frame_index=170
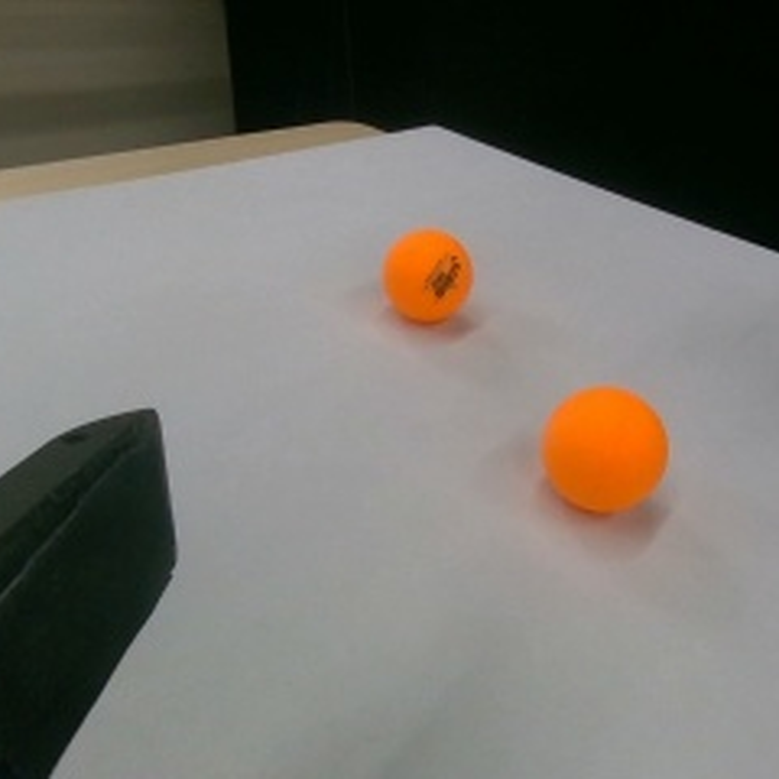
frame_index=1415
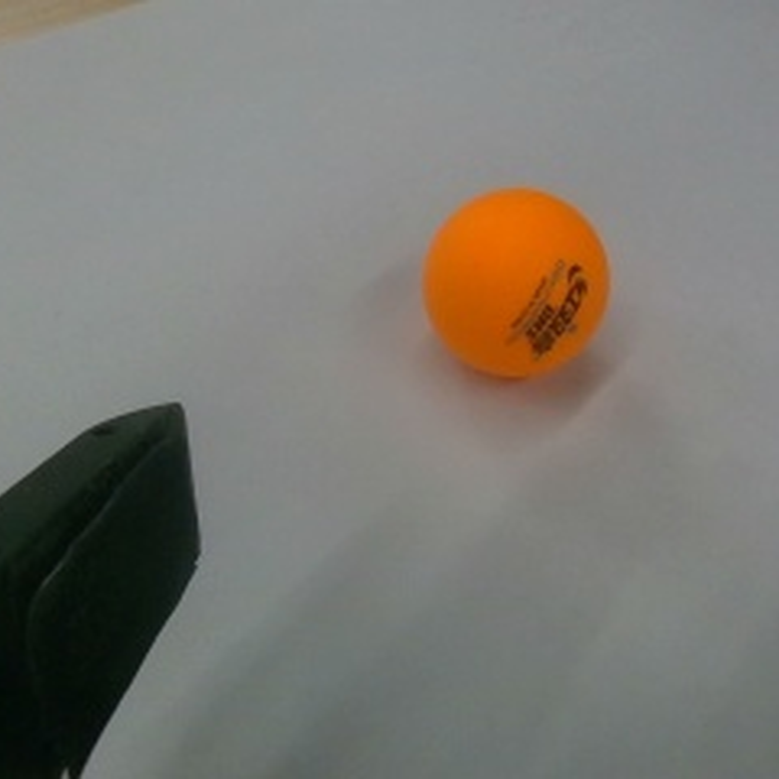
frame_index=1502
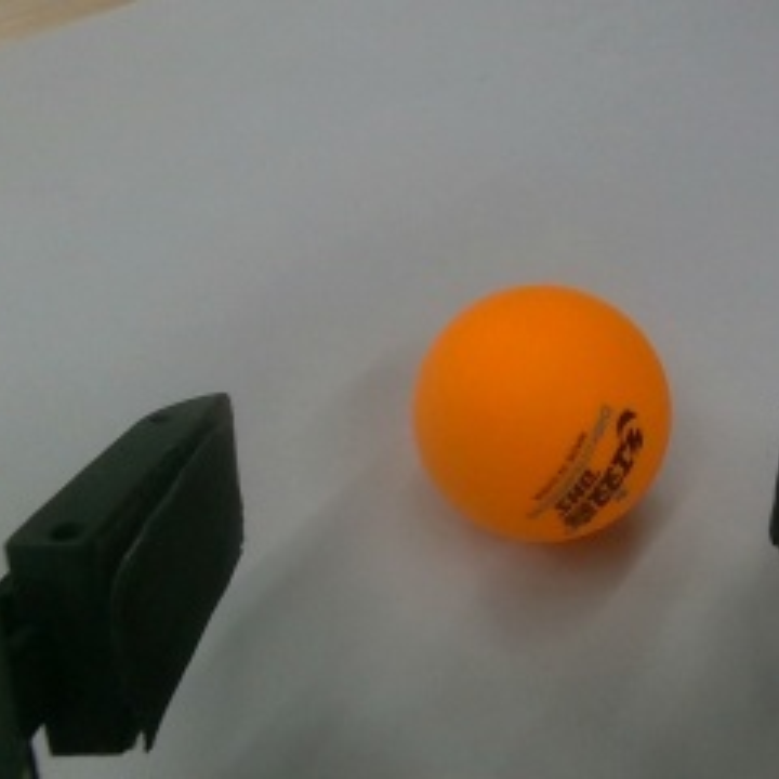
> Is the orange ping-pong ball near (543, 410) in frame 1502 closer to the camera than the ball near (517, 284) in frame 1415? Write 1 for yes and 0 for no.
1
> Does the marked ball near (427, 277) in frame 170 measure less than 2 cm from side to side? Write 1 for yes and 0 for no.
0
